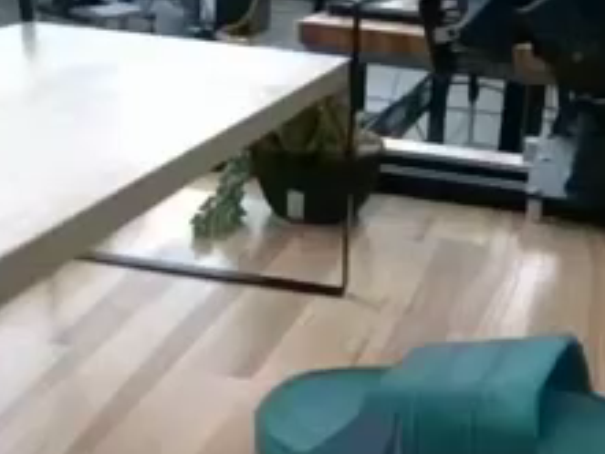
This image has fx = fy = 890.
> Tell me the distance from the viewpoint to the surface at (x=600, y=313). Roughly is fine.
Roughly 0.56 m
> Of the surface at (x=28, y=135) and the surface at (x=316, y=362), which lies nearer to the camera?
The surface at (x=28, y=135)
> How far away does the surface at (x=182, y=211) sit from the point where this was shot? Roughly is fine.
Roughly 0.71 m
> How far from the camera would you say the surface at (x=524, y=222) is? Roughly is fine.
Roughly 0.72 m
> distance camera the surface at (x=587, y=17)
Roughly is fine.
Roughly 0.59 m
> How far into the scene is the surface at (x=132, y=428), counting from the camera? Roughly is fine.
Roughly 0.43 m
